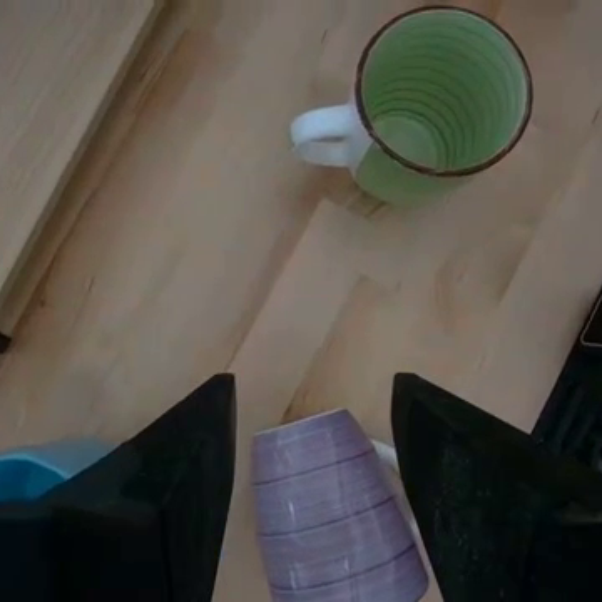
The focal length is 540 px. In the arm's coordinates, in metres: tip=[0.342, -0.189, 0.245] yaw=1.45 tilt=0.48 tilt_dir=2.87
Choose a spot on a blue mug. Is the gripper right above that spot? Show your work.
Blue mug: at (19, 474)
Going straight down, the gripper lands at: (260, 384)
Error right in the picture ≈ -0.133 m
Error up in the picture ≈ -0.046 m
Picture right, in the arm's axes = (cos(yaw), sin(yaw)) = (cos(1.45), sin(1.45)) = (0.121, 0.993)
Picture up, in the arm's axes = (-sin(yaw), cos(yaw)) = (-0.993, 0.121)
Move = error right * picture right + error up * picture up = -0.133 * (0.121, 0.993) + (-0.046) * (-0.993, 0.121) = (0.030, -0.138) m
New position = tip + move = (0.342, -0.189) + (0.030, -0.138) = (0.372, -0.327) m
Length of the move = sqrt(0.030^2 + (-0.138)^2) = 0.141 m
Lined up (within 0.02 m)? 0.141 >= 0.02, so no
